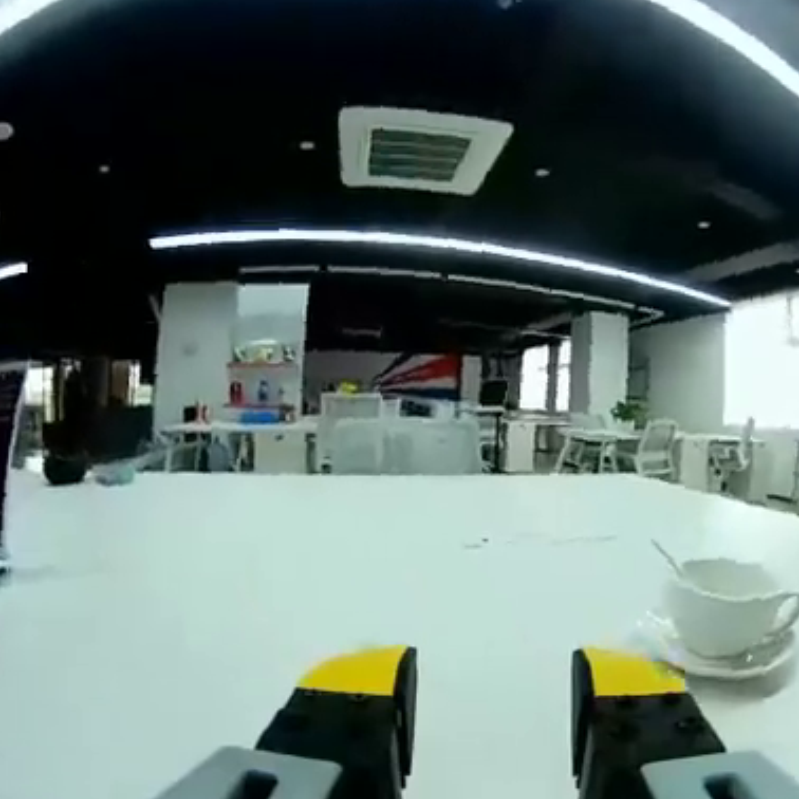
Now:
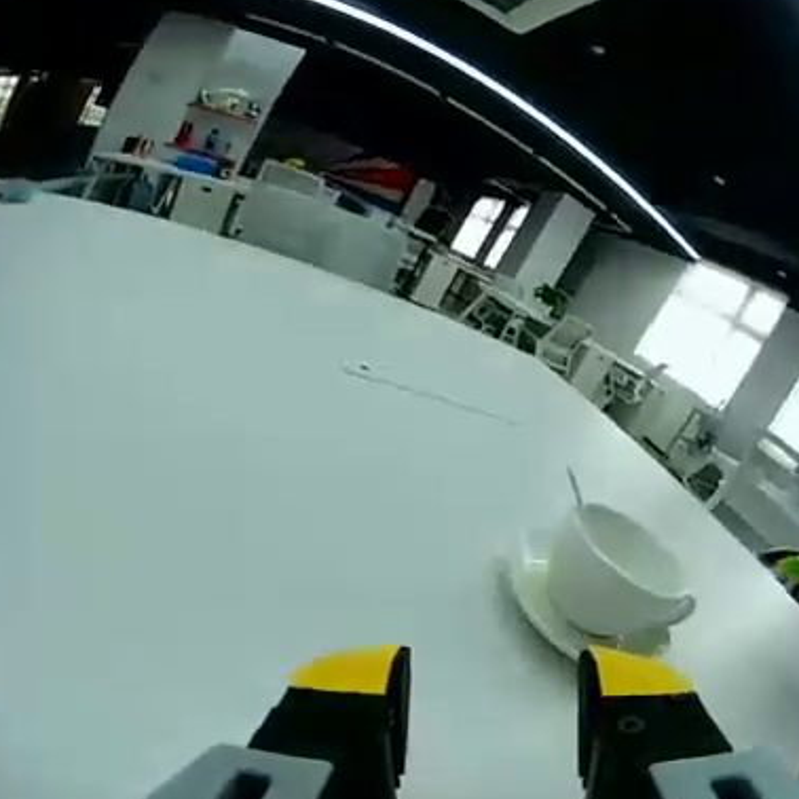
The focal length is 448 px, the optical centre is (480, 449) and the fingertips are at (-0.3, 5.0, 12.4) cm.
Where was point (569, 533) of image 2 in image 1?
[673, 583]
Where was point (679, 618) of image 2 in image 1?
[792, 618]
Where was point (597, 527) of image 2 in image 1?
[695, 574]
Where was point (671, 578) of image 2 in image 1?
[763, 583]
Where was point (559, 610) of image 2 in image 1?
[689, 649]
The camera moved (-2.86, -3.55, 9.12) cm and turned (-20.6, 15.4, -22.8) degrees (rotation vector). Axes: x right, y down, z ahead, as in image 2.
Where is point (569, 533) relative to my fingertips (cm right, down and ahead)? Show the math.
In image 1: (673, 583)
Lens distortion: too large to triangulate
Estimated depth ~ 28.3 cm
Right of the camera ~ 5.8 cm
Down from the camera ~ 5.5 cm
From the fingertips = (right, down, depth) - fingertips = (5.8, 5.5, 28.3) - (-0.3, 5.0, 12.4) = (6.1, 0.5, 15.9) cm
Between the fingers? no
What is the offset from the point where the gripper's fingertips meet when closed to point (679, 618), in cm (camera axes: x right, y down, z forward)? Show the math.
In image 1: (792, 618)
Lens distortion: too large to triangulate
Estimated depth ~ 31.2 cm
Right of the camera ~ 15.8 cm
Down from the camera ~ 13.4 cm
From the fingertips = (right, down, depth) - fingertips = (15.8, 13.4, 31.2) - (-0.3, 5.0, 12.4) = (16.1, 8.4, 18.8) cm
Between the fingers? no
